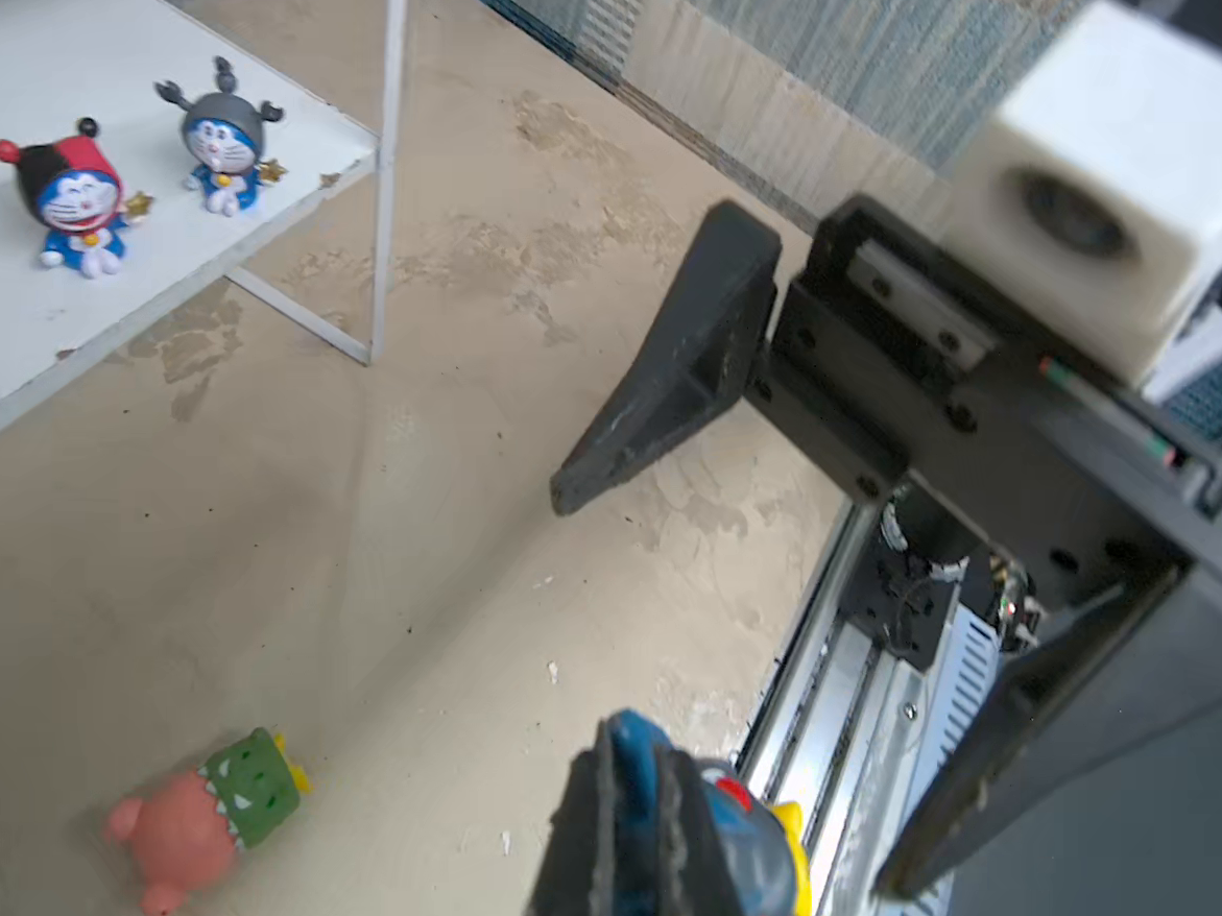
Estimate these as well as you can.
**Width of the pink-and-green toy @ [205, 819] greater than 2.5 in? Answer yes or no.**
No

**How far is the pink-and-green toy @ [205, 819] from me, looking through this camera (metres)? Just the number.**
0.283

